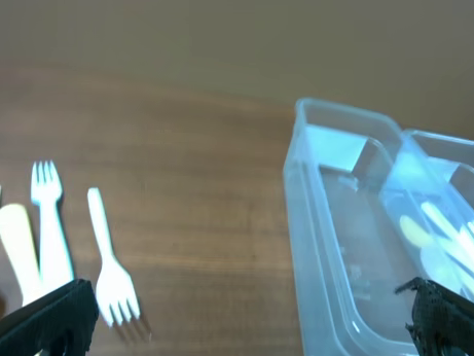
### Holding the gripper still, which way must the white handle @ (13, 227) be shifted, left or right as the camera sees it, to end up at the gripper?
right

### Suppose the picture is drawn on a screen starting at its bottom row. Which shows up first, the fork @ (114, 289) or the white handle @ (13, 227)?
the fork

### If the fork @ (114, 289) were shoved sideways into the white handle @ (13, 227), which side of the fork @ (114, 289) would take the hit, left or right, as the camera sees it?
left

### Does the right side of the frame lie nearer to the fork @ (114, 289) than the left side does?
no

